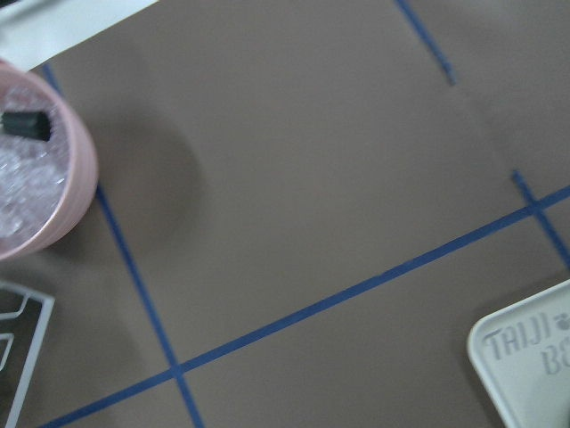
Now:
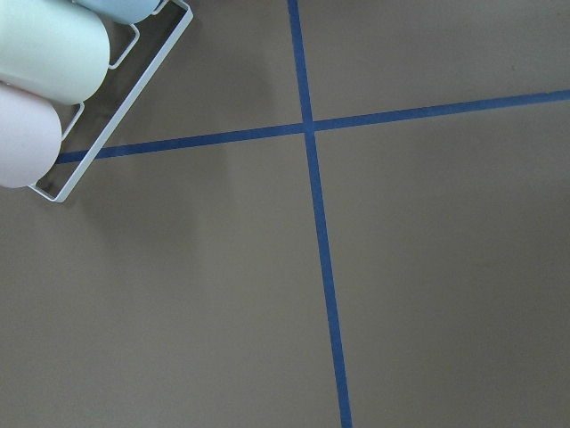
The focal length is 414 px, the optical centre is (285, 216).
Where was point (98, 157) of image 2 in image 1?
out of view
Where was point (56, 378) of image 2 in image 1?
out of view
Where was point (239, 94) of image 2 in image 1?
[110, 359]
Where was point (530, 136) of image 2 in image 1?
[376, 321]
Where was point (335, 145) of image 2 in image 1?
[203, 382]
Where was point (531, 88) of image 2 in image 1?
[363, 275]
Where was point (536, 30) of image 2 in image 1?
[352, 218]
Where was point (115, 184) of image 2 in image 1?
out of view
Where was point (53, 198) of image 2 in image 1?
out of view
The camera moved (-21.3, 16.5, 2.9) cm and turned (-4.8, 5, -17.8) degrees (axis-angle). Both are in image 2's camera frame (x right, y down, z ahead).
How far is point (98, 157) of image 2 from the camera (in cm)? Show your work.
Same point in image 1: out of view, so can't triangulate
Estimated depth ≈ 40.0 cm
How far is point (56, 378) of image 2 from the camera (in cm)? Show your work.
Same point in image 1: out of view, so can't triangulate
Estimated depth ≈ 38.9 cm
